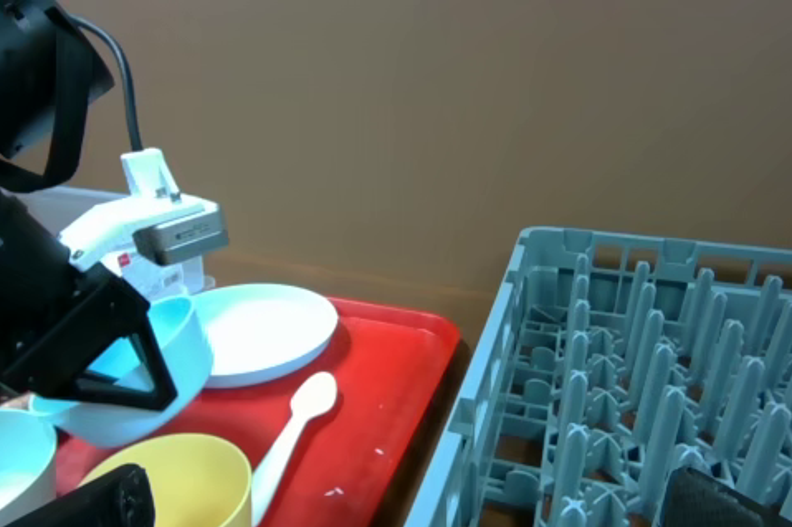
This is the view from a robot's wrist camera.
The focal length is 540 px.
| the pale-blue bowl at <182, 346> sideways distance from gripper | 142mm left. |
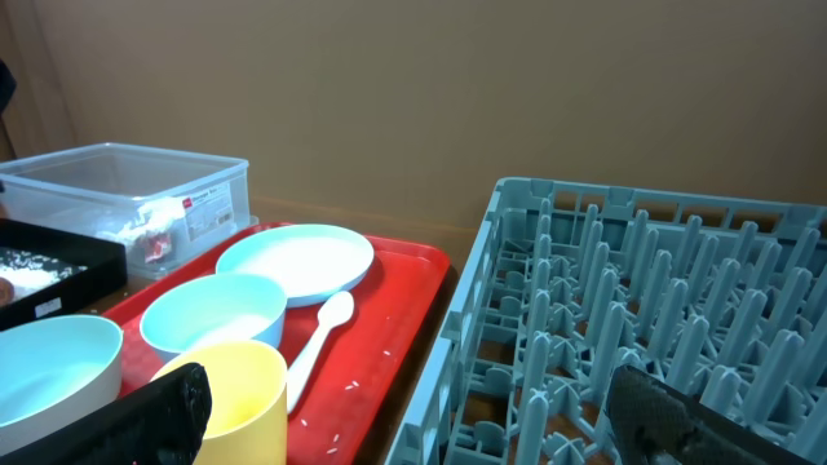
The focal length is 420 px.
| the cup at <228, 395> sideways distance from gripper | 115mm left. |
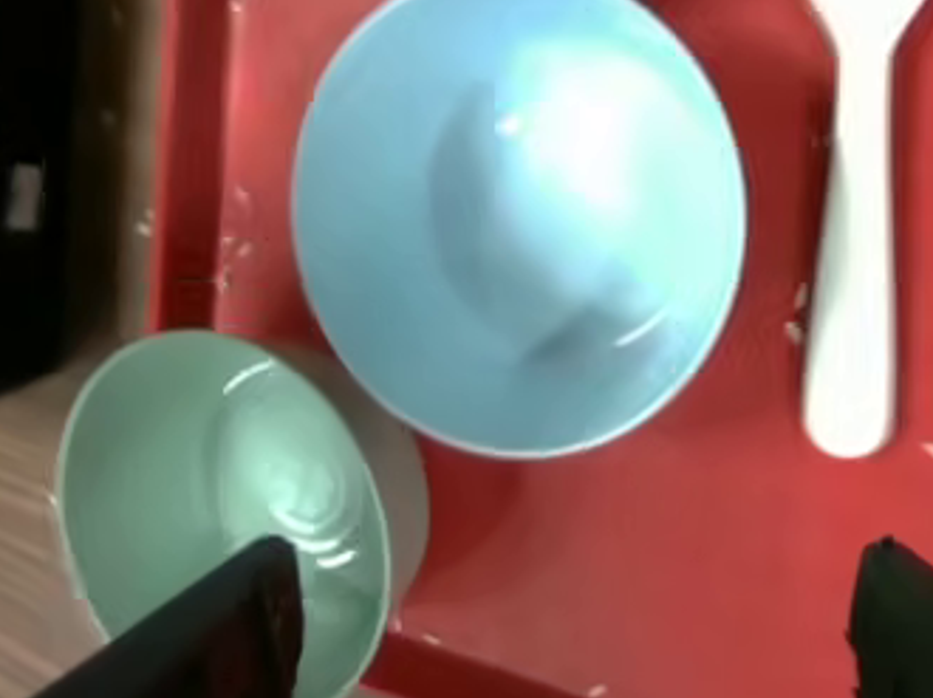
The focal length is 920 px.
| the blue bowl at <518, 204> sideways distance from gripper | 18mm left. |
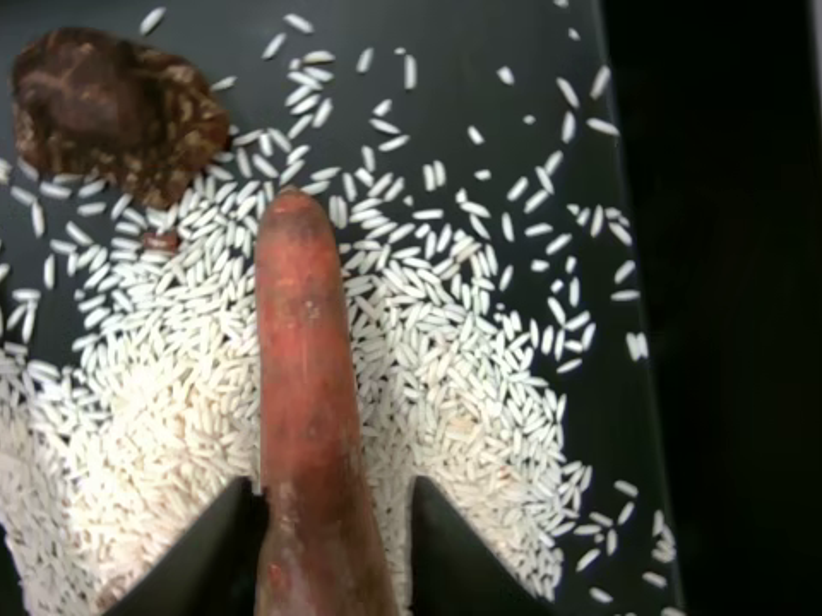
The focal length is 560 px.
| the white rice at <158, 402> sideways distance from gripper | 42mm left. |
